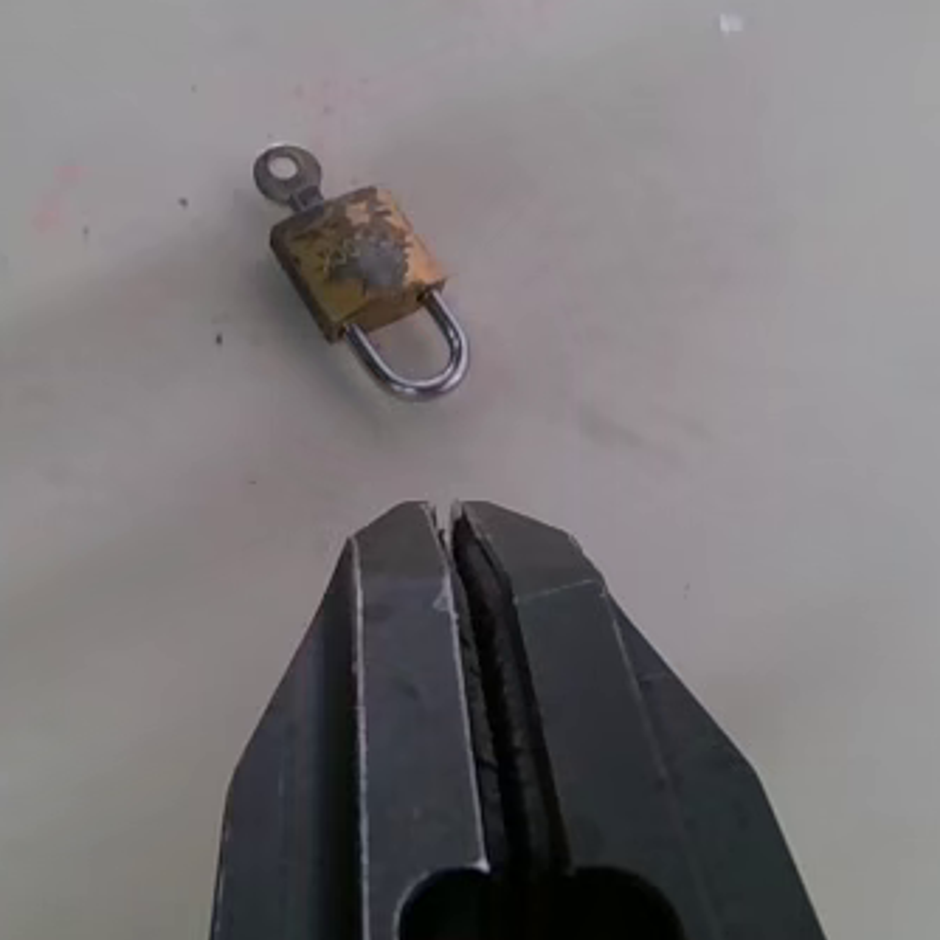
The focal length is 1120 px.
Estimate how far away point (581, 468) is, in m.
0.19
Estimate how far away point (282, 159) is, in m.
0.20
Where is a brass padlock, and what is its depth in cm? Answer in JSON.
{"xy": [358, 268], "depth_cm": 18.8}
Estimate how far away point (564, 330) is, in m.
0.20
